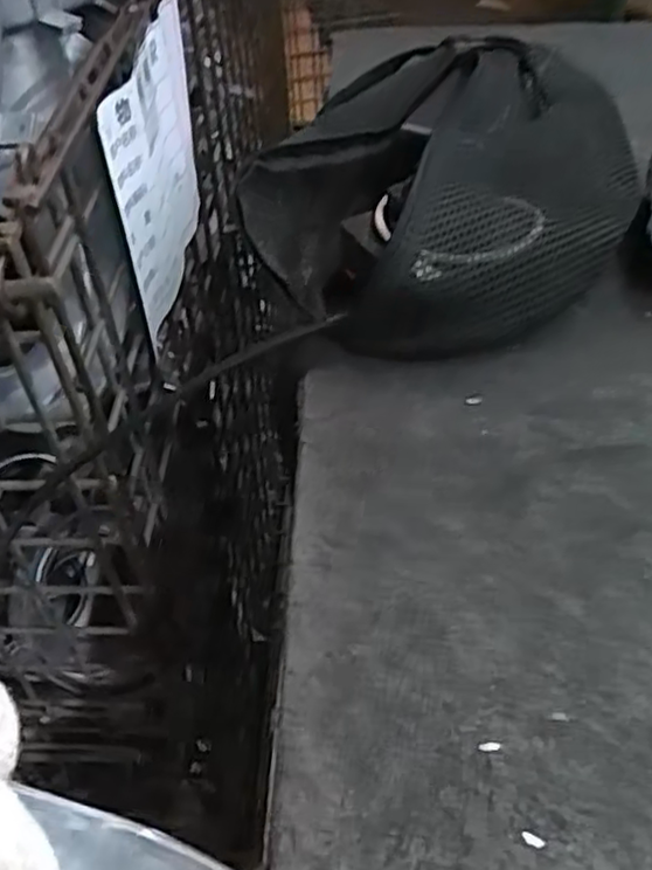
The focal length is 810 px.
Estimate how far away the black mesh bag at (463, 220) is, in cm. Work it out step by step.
Edges: (303, 311), (602, 86)
Real span ≈ 20.1 cm
Apparent span = √((602 − 303)² + (311 − 86)²) = 374 px
Depth = focal length × real span / apparent span = 810 × 20.1 / 374 = 43.5 cm
